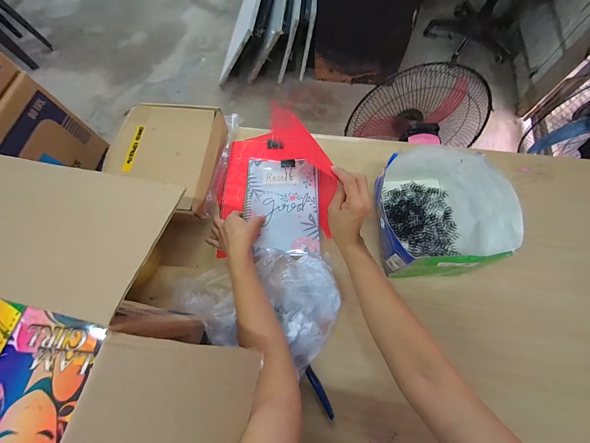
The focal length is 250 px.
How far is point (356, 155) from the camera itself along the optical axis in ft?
2.066

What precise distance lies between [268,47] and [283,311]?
1.913 meters

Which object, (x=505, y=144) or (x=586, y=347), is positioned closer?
(x=586, y=347)

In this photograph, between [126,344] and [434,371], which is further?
[434,371]

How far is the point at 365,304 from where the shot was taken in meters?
0.395

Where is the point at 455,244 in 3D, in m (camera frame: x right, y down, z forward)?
(0.343, 0.050, 0.533)

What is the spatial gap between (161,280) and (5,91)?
0.500m

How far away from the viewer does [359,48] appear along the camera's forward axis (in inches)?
70.31

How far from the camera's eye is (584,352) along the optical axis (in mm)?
497

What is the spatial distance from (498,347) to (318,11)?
6.514ft

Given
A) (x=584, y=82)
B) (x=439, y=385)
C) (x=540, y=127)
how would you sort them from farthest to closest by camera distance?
(x=540, y=127) > (x=584, y=82) > (x=439, y=385)

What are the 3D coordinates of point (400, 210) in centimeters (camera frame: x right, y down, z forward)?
(23.8, -2.6, 56.4)

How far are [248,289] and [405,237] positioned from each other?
354 millimetres

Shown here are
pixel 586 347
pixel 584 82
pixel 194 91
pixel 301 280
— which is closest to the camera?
pixel 301 280

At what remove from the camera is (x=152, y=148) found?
1.900 ft

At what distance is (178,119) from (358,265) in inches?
20.99

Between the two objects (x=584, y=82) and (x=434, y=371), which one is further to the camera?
(x=584, y=82)

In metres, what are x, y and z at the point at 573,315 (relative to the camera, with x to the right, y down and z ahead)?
(0.582, 0.195, 0.523)

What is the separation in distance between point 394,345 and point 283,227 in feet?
0.976

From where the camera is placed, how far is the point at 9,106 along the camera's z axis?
0.521 meters

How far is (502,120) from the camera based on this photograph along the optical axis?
199.7 centimetres

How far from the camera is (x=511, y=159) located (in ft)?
2.074

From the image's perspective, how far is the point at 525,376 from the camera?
48.1cm
